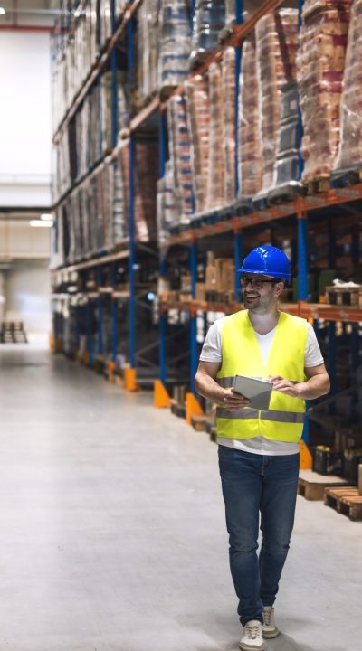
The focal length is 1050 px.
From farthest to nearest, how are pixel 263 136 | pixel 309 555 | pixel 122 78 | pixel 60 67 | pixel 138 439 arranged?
pixel 60 67 → pixel 122 78 → pixel 138 439 → pixel 263 136 → pixel 309 555

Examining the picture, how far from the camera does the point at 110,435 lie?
401 inches

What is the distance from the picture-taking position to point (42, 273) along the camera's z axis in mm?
43031

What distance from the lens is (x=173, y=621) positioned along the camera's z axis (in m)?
4.32

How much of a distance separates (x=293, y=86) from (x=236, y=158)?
163cm

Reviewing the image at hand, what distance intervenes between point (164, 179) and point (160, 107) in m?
0.83

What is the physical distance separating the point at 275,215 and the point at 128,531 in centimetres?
300

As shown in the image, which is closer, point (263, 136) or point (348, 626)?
point (348, 626)

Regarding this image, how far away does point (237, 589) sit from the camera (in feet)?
12.5

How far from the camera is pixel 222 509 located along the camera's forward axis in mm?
6641

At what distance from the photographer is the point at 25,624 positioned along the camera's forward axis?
4.30m

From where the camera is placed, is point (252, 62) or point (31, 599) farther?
point (252, 62)

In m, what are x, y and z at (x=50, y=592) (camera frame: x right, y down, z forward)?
(-0.60, 1.22, 4.78)

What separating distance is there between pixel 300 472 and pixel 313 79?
267 centimetres

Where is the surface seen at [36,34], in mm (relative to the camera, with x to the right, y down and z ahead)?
(-4089, -8243, 29625)

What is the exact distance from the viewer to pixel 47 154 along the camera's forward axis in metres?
30.2

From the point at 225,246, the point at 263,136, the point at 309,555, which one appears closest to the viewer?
the point at 309,555

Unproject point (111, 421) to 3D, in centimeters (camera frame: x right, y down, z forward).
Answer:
(-74, 104, 1124)

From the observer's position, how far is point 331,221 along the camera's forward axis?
9328 mm

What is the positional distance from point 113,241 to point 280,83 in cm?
799

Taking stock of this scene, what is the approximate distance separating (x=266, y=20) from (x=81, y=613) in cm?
502

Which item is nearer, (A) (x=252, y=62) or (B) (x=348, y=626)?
(B) (x=348, y=626)

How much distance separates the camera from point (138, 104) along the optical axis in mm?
13180
